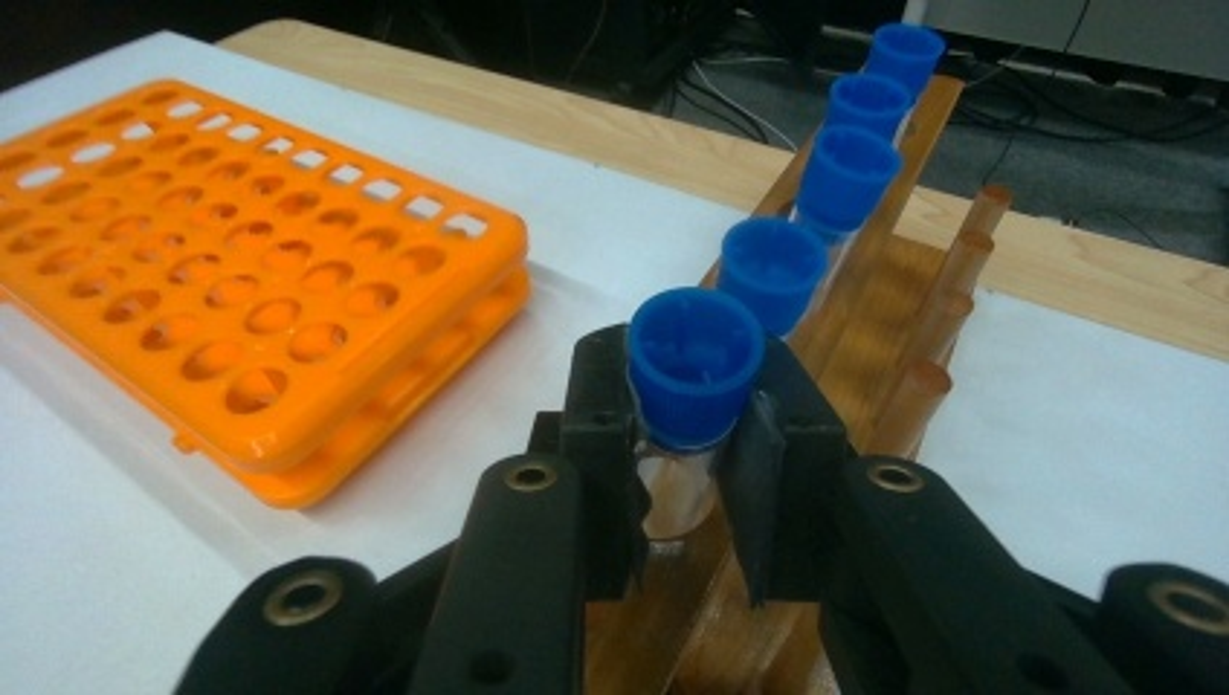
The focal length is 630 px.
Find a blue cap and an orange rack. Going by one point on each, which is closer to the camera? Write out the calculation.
Blue cap: at (694, 331), depth ≈ 8.3 cm
Orange rack: at (279, 282), depth ≈ 21.3 cm
Comparison: 8.3 < 21.3
Closer: blue cap
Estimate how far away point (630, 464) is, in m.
0.08
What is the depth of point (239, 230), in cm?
23.6
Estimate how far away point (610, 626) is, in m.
0.09
